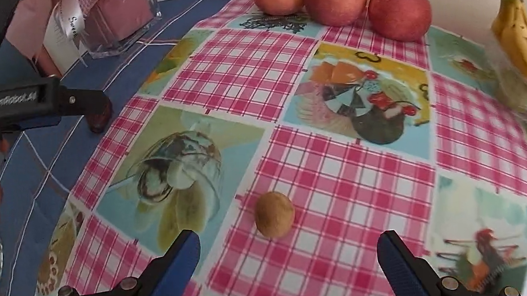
> will need to grip the small tan round fruit at x=275, y=214, how wide is it
2.3 centimetres
> How far does the dark fruit at x=100, y=120 sit from the small tan round fruit at x=275, y=214?
20.8 centimetres
> Looking at this photo, what's the depth of the pink wrapped bouquet at x=116, y=12?
23.4 centimetres
> Which sits in front relative to the camera, the dark fruit at x=100, y=120 or the small tan round fruit at x=275, y=214?
The small tan round fruit
